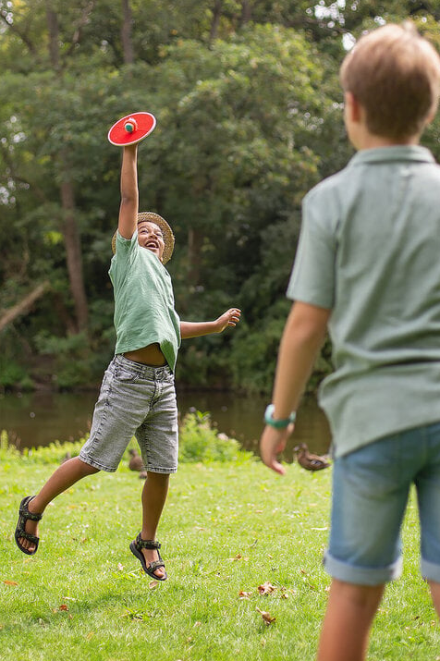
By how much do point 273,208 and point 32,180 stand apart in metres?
7.23

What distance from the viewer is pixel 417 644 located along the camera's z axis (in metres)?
3.71

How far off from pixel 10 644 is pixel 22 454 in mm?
11378

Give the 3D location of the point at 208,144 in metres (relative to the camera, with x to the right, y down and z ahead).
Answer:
(-0.29, -4.63, 21.64)

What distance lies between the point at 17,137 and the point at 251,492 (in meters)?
18.9

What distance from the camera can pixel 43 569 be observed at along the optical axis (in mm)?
5047

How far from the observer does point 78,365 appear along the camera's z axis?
78.4ft

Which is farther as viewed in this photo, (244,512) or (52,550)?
(244,512)

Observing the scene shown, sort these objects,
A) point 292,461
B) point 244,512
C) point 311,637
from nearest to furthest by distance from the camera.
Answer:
point 311,637, point 244,512, point 292,461

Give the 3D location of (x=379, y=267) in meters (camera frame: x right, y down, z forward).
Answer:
(0.40, -0.16, 2.20)

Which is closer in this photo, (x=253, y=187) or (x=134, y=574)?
(x=134, y=574)

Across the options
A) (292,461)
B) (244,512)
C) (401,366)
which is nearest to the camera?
(401,366)

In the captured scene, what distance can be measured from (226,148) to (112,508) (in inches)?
570

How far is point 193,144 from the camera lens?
21537 millimetres

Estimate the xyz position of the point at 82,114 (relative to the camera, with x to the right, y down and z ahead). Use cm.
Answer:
(-347, -546, 2190)

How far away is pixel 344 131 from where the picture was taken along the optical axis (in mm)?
23053

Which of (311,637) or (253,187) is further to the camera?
(253,187)

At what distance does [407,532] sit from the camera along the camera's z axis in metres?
5.85

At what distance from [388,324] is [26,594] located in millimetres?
3071

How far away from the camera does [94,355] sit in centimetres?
2409

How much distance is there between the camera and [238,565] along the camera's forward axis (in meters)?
5.03

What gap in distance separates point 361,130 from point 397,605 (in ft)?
8.64

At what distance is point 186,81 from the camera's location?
834 inches
